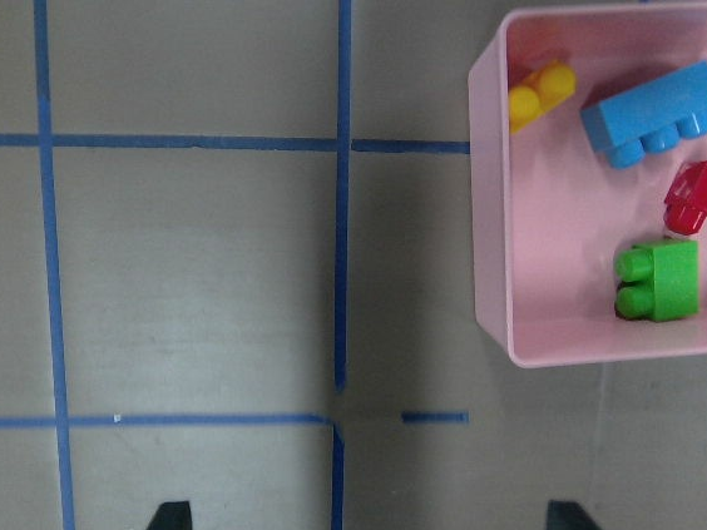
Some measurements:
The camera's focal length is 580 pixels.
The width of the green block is 0.058 metres.
